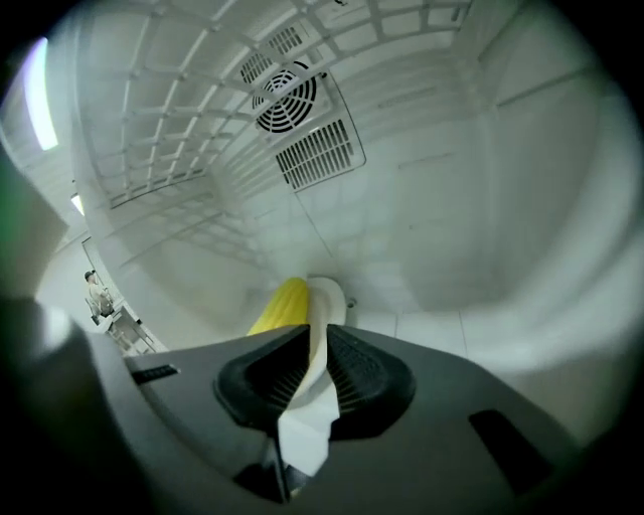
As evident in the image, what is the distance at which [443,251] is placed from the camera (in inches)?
5.39

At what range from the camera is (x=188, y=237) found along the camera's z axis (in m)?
0.18

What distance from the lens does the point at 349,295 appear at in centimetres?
19.8

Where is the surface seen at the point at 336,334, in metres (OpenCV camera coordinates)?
(0.010, 0.052, 0.092)

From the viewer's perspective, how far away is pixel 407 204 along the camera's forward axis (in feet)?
0.44

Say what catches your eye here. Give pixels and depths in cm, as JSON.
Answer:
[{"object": "fridge", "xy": [454, 200], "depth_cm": 11.0}, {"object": "white plate", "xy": [325, 293], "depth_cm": 20.3}]

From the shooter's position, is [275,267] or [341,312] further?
[275,267]

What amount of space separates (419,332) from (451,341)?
0.03m

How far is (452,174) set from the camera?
0.10m

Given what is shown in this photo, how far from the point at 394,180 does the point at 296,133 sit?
113mm

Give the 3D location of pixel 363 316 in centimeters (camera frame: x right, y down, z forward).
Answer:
(4.9, 7.1, 16.4)

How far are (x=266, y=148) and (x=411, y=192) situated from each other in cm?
17.2

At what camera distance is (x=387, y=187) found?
0.13 m

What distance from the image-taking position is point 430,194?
0.389 feet

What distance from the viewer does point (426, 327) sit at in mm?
121

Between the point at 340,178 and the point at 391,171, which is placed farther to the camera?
the point at 340,178

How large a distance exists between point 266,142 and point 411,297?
0.25m

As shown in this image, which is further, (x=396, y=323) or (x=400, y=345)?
(x=396, y=323)
